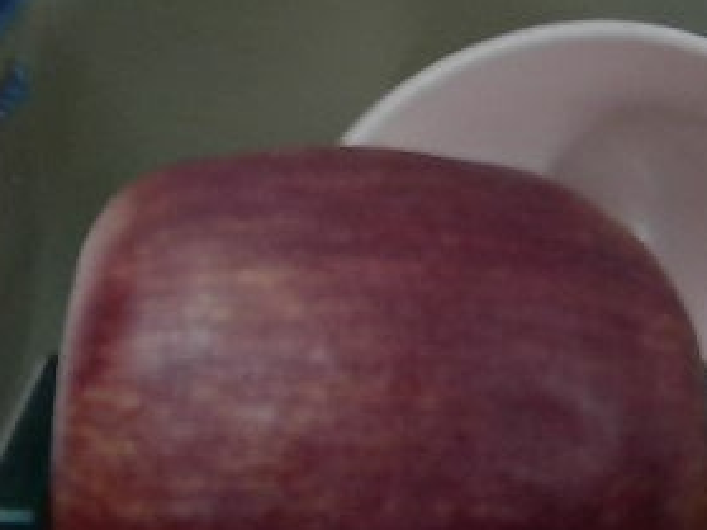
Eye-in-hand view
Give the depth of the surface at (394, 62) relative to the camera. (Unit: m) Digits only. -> 0.271
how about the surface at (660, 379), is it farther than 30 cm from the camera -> No.
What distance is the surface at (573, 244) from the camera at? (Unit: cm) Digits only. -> 13.0
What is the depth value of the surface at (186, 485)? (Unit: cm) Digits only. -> 11.2
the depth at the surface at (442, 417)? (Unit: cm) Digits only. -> 11.5
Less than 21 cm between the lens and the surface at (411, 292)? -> Yes.
